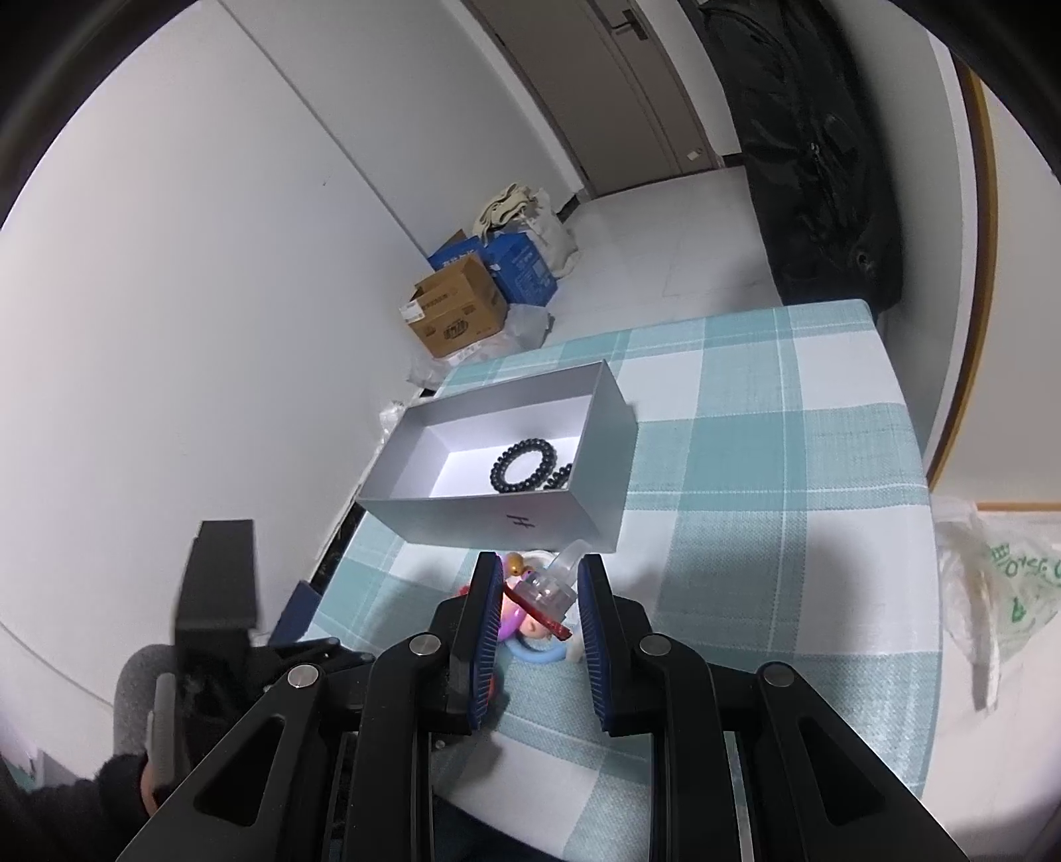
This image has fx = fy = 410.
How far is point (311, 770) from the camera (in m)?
0.046
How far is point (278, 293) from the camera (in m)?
0.905
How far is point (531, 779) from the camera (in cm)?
15.9
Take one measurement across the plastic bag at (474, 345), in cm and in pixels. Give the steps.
True size ≈ 50.3 cm
Opposite edges: (409, 372), (550, 315)
Size in pixels = √((550 - 409)² + (372 - 315)²) = 152 px
